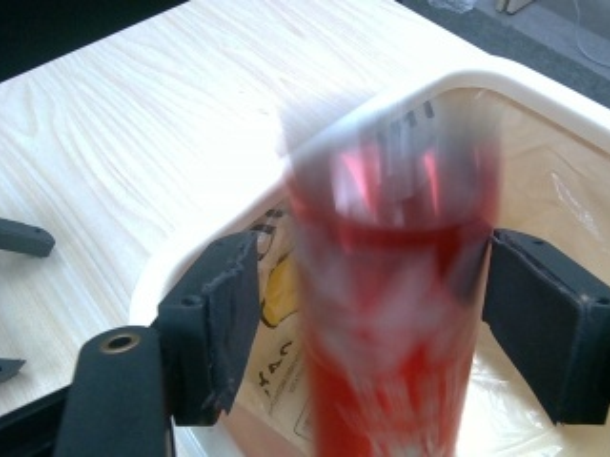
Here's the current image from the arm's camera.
### Point to the cream plastic bin.
(599, 115)

### Find a yellow-printed wrapper. Give the pixel, then the depth in millimetres.
(279, 286), 173 millimetres

### What's the camera's distance to point (570, 318)? Roughly is fine.
Roughly 68 millimetres from the viewpoint.

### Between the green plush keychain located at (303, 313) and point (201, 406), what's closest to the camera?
No green plush keychain in view, so I can't say.

### What depth does the camera see point (286, 343) at? Roughly is fine.
The depth is 216 millimetres.

